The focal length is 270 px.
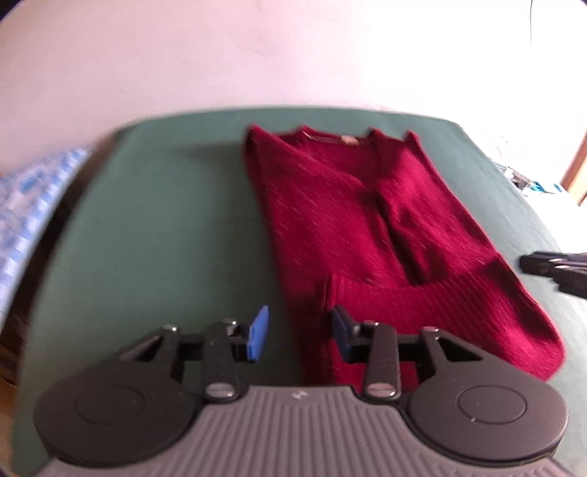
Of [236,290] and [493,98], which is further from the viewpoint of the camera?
[493,98]

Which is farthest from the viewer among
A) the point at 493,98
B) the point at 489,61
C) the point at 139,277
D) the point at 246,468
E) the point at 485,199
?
the point at 493,98

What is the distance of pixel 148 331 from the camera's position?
0.203 metres

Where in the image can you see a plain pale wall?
(220, 55)

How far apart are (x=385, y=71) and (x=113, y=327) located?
0.651 metres

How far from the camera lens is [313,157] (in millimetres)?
381

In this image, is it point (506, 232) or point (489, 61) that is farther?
point (489, 61)

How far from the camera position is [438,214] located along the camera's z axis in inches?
11.80

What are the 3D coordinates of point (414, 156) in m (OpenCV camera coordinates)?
(0.173, -0.132, 0.374)

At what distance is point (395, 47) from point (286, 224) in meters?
0.497

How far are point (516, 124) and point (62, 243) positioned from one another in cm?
112.3

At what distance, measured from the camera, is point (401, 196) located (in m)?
0.301

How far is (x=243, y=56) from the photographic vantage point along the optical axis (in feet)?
1.449

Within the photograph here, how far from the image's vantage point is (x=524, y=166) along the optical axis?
688 mm

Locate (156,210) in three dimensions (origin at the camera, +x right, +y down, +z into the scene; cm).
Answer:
(-17.1, -4.1, 30.0)

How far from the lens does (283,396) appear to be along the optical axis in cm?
5.9

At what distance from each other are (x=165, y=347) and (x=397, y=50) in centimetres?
64.6

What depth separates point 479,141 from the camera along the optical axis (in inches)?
25.94
